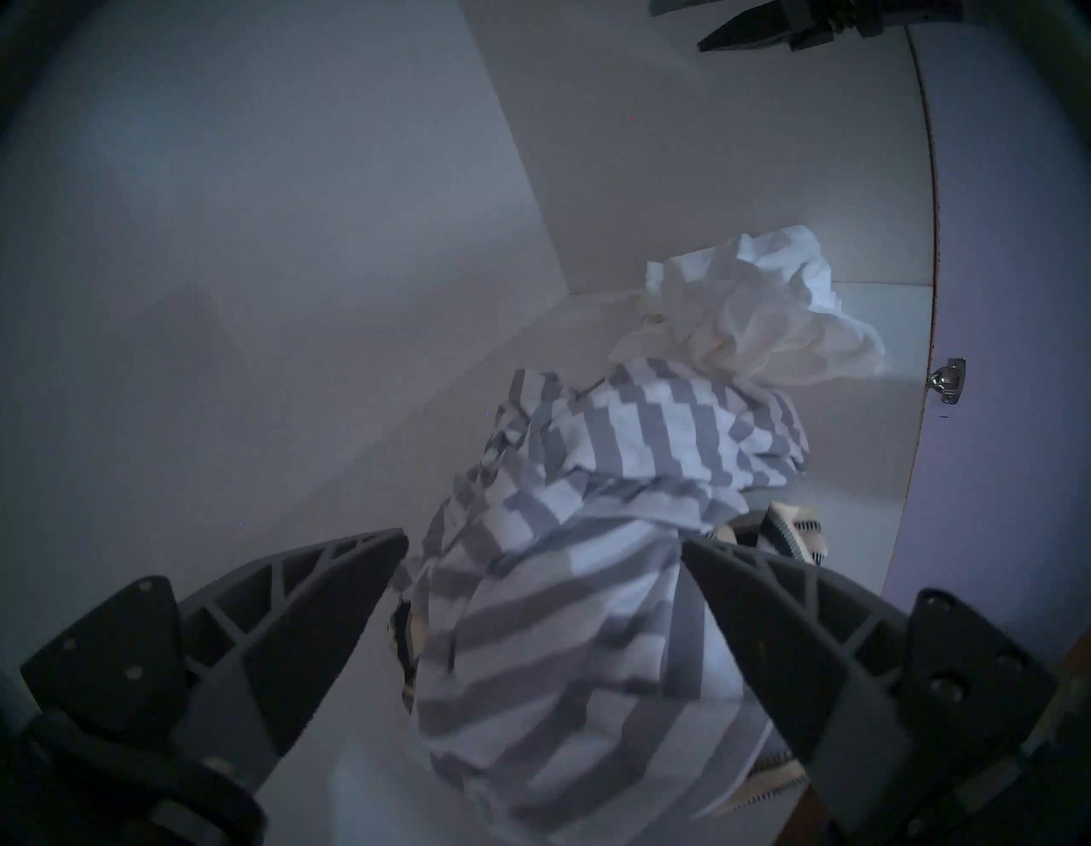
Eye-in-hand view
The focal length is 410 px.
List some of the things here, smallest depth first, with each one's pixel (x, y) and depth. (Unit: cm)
1. gray white striped cloth: [576, 682], 14.0 cm
2. white crumpled cloth: [765, 309], 31.4 cm

